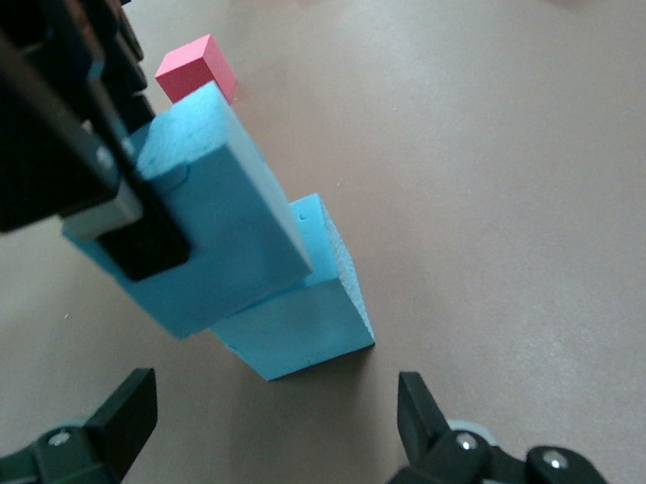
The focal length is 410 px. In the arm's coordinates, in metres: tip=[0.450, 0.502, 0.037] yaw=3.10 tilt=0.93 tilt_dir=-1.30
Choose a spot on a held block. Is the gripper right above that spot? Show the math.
Held block: pixel (209, 217)
Spot straight below the gripper: (281, 380)
Error right in the image ≈ 0.007 m (measured parallel to the ground, though from here the point appears left of the landing spot)
Error up in the image ≈ 0.023 m
Image right, in the arm's axes = (cos(yaw), sin(yaw)) = (cos(3.10), sin(3.10)) = (-0.999, 0.042)
Image up, in the arm's axes = (-sin(yaw), cos(yaw)) = (-0.042, -0.999)
Move = error right × image right + error up × image up = 0.007 × (-0.999, 0.042) + 0.023 × (-0.042, -0.999) = (-0.008, -0.023) m
Goal = tip + move = (0.450, 0.502) + (-0.008, -0.023) = (0.442, 0.479) m
Length of the move = √((-0.008)² + (-0.023)²) = 0.024 m
Lined up (within 0.02 m)? 0.024 ≥ 0.02, so no
